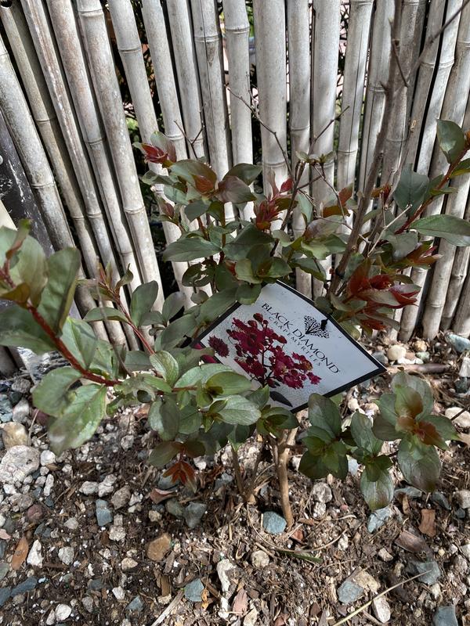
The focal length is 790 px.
> Depth reading at the plant label tag at (289, 347)? (in centimeters)
About 60.1cm
> what depth is the green leaf at (59, 287) at
(in centimeters)
About 44.8cm
> What's the camera depth reading for the point at (161, 8)? (in centimeters)
About 70.8cm
